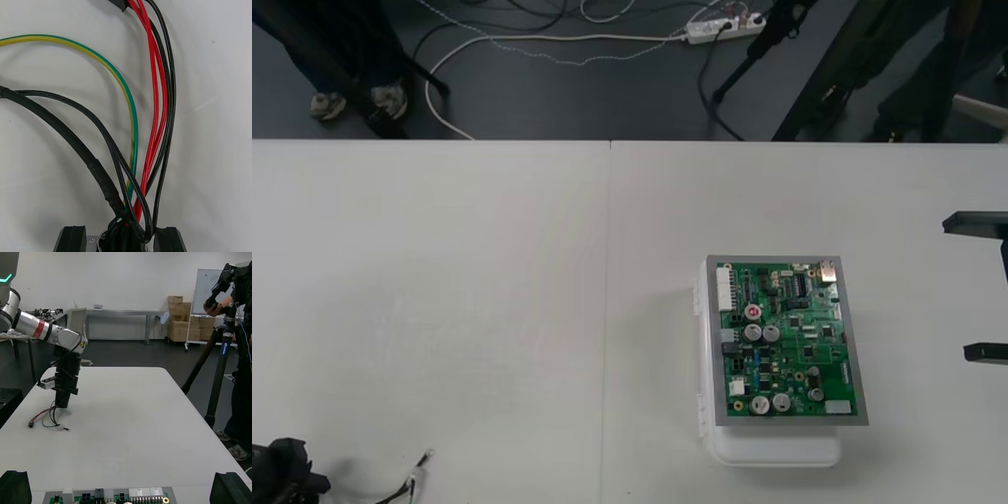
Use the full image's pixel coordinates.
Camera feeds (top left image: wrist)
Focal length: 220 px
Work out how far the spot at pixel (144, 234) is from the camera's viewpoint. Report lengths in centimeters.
9.2 cm.

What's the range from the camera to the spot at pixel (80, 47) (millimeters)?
123 mm.

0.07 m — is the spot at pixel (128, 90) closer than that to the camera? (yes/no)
No.

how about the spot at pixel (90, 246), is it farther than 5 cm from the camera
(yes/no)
Yes.

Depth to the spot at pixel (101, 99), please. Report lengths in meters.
0.121 m.

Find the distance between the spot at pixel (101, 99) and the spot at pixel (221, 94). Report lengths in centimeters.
6.6 cm.

